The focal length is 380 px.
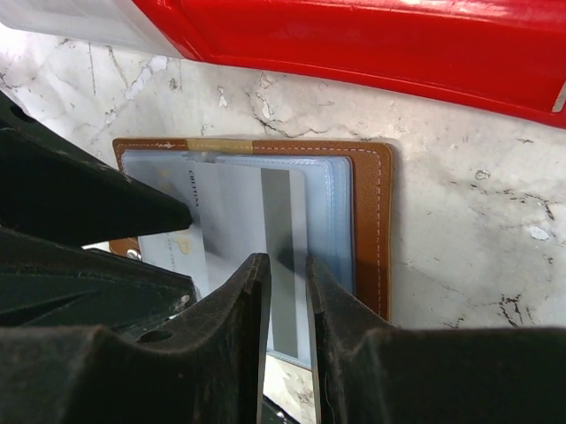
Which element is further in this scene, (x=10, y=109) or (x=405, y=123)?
(x=10, y=109)

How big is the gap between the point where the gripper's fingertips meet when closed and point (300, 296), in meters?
0.021

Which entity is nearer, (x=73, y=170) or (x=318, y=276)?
(x=318, y=276)

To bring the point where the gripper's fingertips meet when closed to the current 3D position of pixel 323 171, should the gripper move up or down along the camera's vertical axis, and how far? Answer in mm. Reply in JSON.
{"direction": "up", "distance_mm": 34}

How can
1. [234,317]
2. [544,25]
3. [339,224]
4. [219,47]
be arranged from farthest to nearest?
[339,224] → [219,47] → [234,317] → [544,25]

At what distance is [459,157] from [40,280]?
0.135 meters

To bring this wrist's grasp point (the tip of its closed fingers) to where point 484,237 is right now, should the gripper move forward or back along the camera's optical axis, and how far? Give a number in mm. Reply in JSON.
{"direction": "back", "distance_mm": 31}

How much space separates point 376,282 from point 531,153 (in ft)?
0.218

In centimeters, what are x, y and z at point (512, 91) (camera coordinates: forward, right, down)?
(7.3, 4.5, -2.4)

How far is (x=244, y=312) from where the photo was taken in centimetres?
9.3

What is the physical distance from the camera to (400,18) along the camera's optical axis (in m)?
0.073

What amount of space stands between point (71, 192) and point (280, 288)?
0.098m

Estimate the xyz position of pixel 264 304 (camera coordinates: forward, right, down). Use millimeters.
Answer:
(131, -6, 32)

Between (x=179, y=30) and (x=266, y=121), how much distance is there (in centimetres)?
5.3

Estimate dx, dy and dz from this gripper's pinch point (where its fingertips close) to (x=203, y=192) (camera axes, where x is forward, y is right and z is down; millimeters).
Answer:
(27, -38, -29)

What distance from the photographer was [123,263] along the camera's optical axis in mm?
136

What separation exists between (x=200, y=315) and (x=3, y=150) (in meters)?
0.117

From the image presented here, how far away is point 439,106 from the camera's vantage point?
0.374ft

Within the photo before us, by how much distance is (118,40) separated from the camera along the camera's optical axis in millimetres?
139

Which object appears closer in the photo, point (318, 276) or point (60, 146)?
point (318, 276)

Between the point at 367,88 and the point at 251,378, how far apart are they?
9.5cm

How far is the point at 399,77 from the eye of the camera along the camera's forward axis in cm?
8.6

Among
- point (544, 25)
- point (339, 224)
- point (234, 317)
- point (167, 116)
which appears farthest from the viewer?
point (167, 116)

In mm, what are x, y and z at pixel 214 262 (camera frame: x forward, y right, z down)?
(186, -33, 25)

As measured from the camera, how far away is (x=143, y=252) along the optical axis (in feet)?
0.708

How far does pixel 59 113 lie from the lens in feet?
0.808

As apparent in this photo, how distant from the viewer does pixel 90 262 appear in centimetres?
12.9
